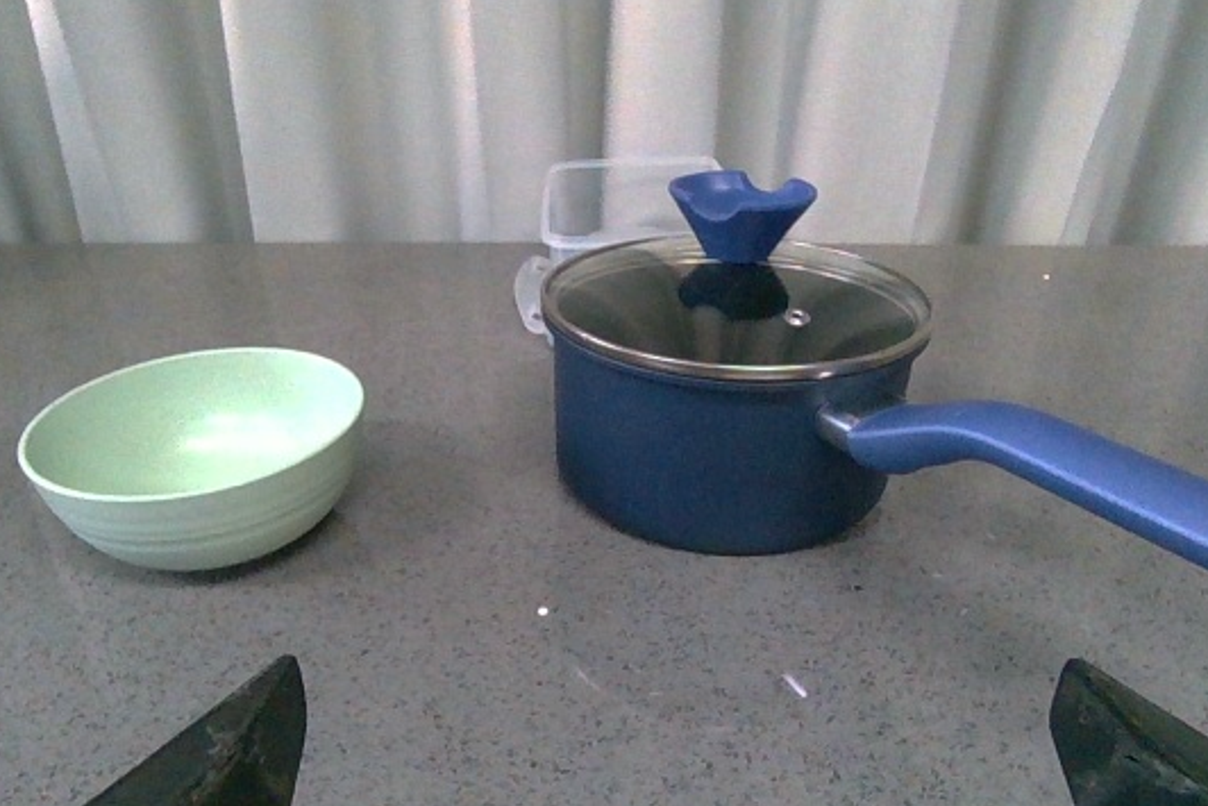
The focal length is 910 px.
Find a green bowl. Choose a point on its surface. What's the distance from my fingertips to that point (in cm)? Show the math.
Where the fingertips would meet: pixel (657, 681), depth ≈ 10.0 cm
Green bowl: pixel (185, 462), depth ≈ 42.9 cm
Ahead = object depth − fingertip depth = 42.9 − 10.0 = 32.9 cm
Right of the fingertips ≈ -19.9 cm
Down from the fingertips ≈ -3.0 cm
Distance = √(ahead² + right² + down²) = √(32.9² + (-19.9)² + (-3.0)²) = 38.6 cm
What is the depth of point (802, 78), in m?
0.728
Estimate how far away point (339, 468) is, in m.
0.373
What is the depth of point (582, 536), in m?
0.400
